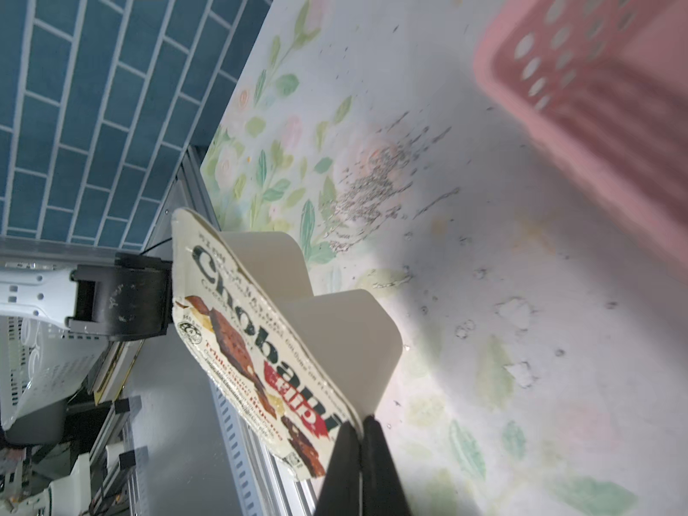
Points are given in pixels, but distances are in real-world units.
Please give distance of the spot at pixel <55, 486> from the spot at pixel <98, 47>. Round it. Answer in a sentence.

Between the spot at pixel <55, 486> and the spot at pixel <98, 47>, the distance is 90 cm.

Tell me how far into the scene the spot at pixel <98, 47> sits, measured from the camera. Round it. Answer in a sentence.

In camera coordinates, the spot at pixel <98, 47> has a depth of 42 cm.

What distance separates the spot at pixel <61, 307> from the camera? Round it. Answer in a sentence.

The distance from the camera to the spot at pixel <61, 307> is 29 cm.

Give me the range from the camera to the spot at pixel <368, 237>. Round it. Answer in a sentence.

The spot at pixel <368, 237> lies at roughly 26 cm from the camera.

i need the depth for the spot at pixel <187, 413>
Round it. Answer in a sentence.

The distance from the camera to the spot at pixel <187, 413> is 46 cm.

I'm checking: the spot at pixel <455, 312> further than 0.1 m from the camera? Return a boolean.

True

